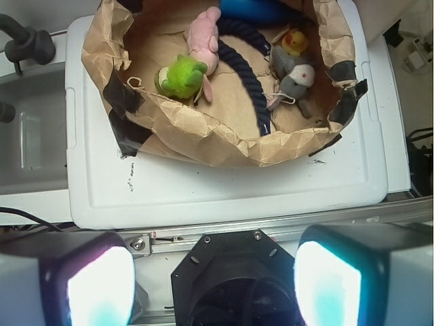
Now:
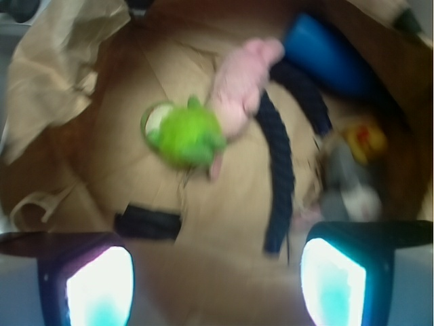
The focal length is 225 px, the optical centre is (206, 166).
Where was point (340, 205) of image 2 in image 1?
[289, 79]
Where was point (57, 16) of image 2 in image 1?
[102, 25]
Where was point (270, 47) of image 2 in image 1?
[212, 11]
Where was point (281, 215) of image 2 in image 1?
[261, 108]
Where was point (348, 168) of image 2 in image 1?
[285, 58]
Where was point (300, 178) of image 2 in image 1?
[264, 82]
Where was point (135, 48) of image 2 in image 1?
[134, 48]
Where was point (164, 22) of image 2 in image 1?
[145, 27]
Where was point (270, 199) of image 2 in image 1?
[251, 103]
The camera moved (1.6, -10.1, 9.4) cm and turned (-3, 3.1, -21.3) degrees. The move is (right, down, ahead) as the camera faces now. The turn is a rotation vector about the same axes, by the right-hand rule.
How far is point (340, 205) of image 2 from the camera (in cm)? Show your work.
Same point in image 1: (289, 79)
Lens distortion: too large to triangulate
Estimated depth ≈ 16.0 cm
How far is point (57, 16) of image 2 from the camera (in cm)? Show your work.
Same point in image 1: (102, 25)
Lens distortion: too large to triangulate
Estimated depth ≈ 9.1 cm
